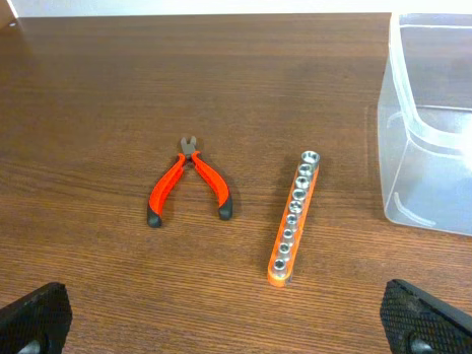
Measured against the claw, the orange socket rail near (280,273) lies right.
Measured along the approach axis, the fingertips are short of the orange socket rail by eleven centimetres.
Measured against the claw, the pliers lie left.
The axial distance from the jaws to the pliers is twenty-three centimetres.
